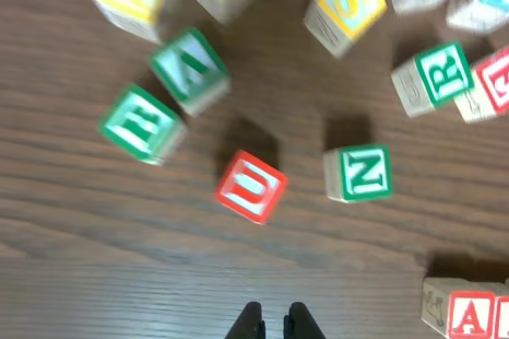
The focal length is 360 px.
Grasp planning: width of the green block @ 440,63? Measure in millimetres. I'd say 28mm.
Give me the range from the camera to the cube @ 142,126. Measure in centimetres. I'd estimate 18.1cm.
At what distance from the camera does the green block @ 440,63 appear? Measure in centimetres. The depth is 19.8cm.
